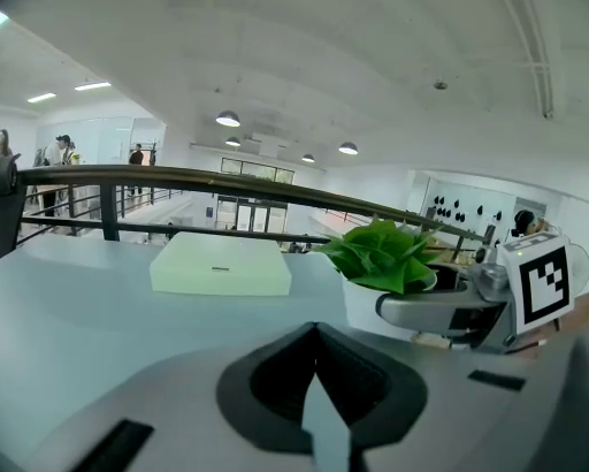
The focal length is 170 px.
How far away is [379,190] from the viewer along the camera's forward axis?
4825 mm

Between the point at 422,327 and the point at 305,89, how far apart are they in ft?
15.837

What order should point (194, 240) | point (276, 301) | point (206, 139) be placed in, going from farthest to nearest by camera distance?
1. point (206, 139)
2. point (194, 240)
3. point (276, 301)

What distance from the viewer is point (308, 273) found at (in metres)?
0.548

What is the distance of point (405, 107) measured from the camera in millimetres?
2977

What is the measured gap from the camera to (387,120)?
12.190ft

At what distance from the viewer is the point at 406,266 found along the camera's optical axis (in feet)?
0.488

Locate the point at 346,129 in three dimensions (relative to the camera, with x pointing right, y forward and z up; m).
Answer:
(1.592, 4.788, 3.376)

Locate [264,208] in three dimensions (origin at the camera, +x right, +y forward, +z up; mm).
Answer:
(-1376, 7709, 1213)

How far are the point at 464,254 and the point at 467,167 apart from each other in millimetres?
2638

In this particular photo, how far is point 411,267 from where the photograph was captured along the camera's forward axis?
147mm

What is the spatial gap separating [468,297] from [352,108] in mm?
5120

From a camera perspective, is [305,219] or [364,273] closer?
[364,273]

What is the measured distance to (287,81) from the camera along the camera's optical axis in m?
3.199

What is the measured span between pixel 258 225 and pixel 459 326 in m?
7.921

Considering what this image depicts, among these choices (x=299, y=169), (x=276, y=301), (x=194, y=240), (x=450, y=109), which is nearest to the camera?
(x=276, y=301)

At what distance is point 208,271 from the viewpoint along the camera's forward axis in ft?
1.150

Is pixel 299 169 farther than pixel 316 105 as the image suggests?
Yes

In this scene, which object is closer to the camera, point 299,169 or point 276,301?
point 276,301

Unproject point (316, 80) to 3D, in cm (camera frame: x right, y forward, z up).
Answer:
(41.3, 300.4, 341.5)

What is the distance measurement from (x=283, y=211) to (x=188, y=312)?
765.9cm

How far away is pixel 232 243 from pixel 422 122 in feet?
16.002

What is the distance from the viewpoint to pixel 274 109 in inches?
170.09
